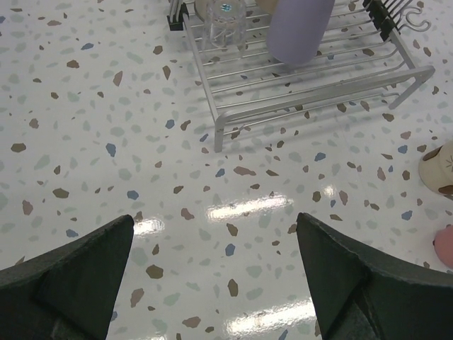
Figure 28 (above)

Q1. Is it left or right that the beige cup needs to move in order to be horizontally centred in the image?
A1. Left.

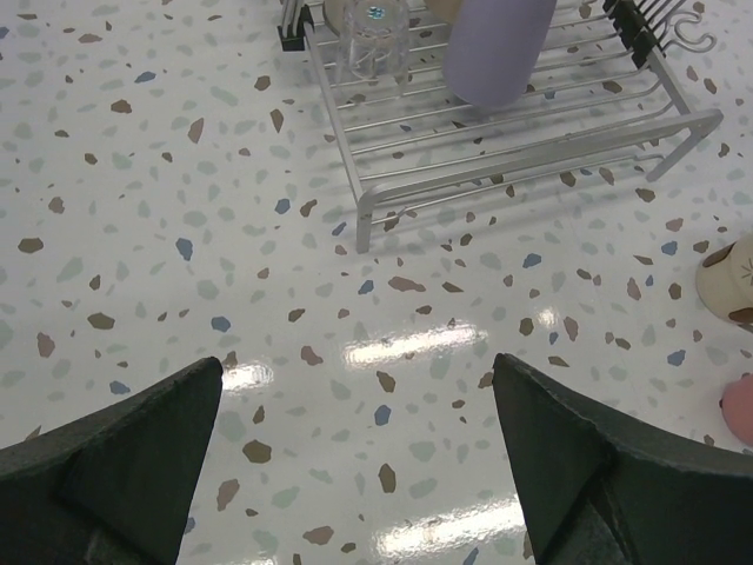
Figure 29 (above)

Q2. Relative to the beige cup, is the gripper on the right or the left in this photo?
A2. Left.

